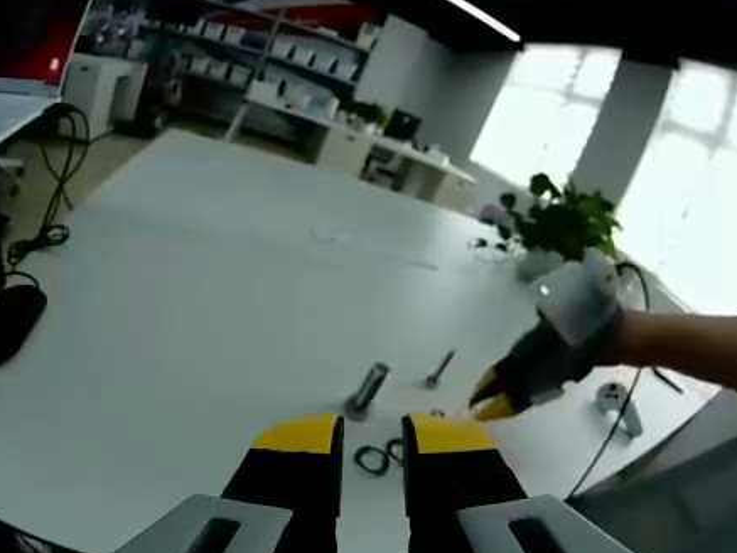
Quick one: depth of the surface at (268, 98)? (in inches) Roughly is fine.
Depth: 109 inches.

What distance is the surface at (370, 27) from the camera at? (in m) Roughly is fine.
Approximately 4.90 metres.

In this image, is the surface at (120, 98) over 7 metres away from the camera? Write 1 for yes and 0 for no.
0

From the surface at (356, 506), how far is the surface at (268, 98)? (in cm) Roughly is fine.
Just about 316 centimetres.

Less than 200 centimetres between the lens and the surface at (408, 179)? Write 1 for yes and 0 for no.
0

